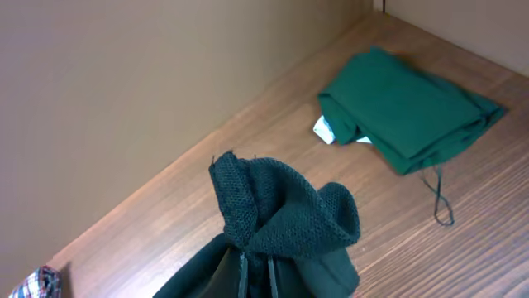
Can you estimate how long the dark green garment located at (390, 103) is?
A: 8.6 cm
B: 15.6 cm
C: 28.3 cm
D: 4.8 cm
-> C
